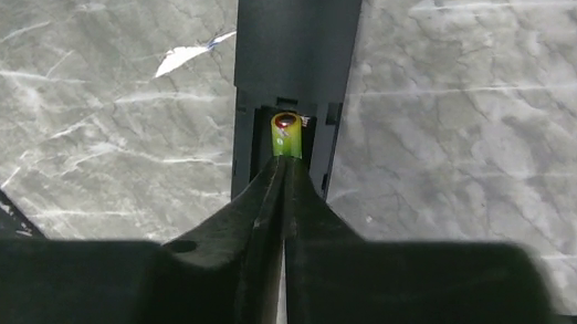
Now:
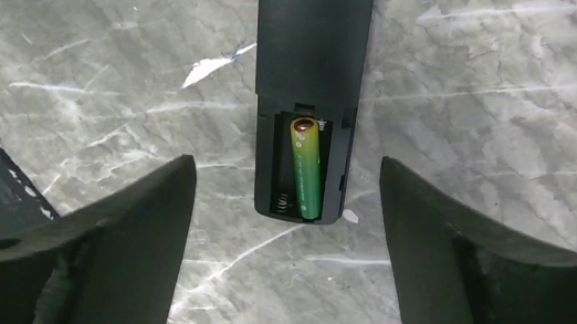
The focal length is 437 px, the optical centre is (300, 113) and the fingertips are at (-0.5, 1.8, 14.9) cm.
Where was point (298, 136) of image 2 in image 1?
[279, 132]
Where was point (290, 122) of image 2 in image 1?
[271, 117]
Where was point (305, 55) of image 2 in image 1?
[288, 46]
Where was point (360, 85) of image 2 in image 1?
[347, 79]
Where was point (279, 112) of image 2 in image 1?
[259, 106]
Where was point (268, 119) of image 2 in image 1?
[247, 114]
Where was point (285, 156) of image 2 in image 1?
[265, 152]
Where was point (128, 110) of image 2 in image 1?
[95, 99]
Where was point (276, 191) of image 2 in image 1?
[255, 189]
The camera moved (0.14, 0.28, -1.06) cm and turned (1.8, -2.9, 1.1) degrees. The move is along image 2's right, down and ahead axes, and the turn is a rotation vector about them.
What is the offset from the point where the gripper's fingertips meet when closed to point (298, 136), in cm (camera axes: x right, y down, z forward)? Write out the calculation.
Same point in image 1: (279, 132)
Lens distortion: small, but the parallax is too slight for a reliable depth
Estimated depth ≈ 16.0 cm
Right of the camera = (x - centre x) × depth / focal length = (298 - 300) × 16.0 / 437 = -0.1 cm
Down from the camera = (y - centre y) × depth / focal length = (136 - 113) × 16.0 / 437 = 0.8 cm
Offset = (right, down, depth) - fingertips = (-0.1, 0.8, 16.0) - (-0.5, 1.8, 14.9) = (0.4, -1.0, 1.1) cm
Between the fingers? maybe
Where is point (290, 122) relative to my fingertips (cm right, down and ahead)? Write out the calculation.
Same point in image 1: (271, 117)
Lens distortion: small
With the camera's turn undone = (271, 117) rotated by (-1.8, 2.9, -1.1) degrees = (293, 131)
Disparity in y = 131 - 122 = 9 px, too small to triangulate
Estimated depth ≈ 16.4 cm
Right of the camera = (x - centre x) × depth / focal length = (290 - 300) × 16.4 / 437 = -0.4 cm
Down from the camera = (y - centre y) × depth / focal length = (122 - 113) × 16.4 / 437 = 0.3 cm
Offset = (right, down, depth) - fingertips = (-0.4, 0.3, 16.4) - (-0.5, 1.8, 14.9) = (0.1, -1.5, 1.5) cm
Between the fingers? no
